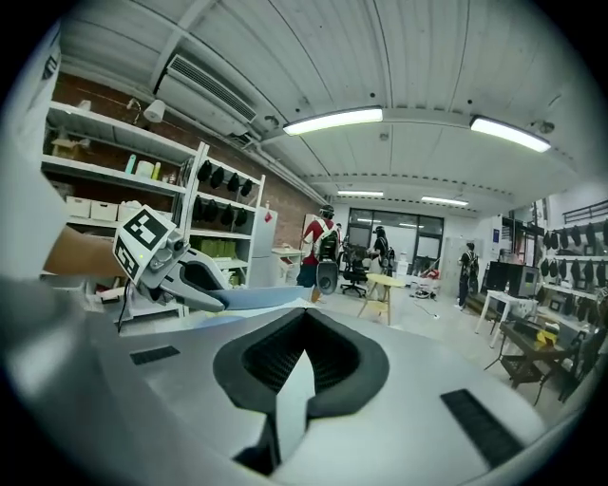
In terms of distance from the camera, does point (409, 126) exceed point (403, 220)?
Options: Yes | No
No
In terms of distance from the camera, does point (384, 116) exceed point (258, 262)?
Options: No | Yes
No
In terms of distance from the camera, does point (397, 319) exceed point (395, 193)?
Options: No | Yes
No
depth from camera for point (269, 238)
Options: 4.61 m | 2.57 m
2.57 m
